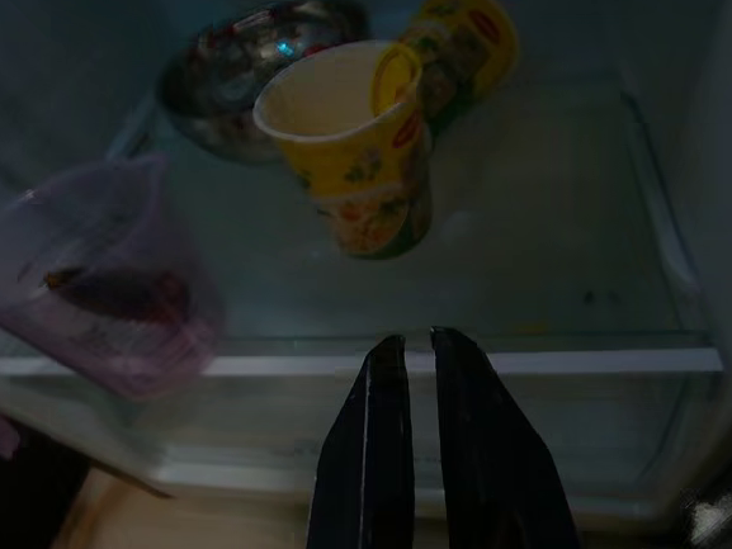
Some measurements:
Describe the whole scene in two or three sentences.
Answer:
A dim view looks into what appears to be a refrigerator with glass shelves and a white front edge. Two yellow paper cups with food pictures and a shiny metal bowl sit toward the back, and a translucent purple container with something dark in it is on the left. Two dark gripper fingers reach in from the bottom of the image.
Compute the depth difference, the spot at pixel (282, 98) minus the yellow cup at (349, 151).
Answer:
The gap is 40 mm.
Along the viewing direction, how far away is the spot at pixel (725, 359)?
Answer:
Looks like 232 mm.
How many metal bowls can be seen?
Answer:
There is one metal bowl.
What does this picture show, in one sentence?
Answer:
A dark two-fingered gripper faces a dimly lit glass shelf holding printed paper cups, a metal bowl and a see-through purple container.
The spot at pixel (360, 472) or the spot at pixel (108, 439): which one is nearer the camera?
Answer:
The spot at pixel (360, 472), by the look of it.
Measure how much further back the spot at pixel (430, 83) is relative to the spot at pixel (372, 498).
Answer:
The spot at pixel (430, 83) is farther by 260 mm.
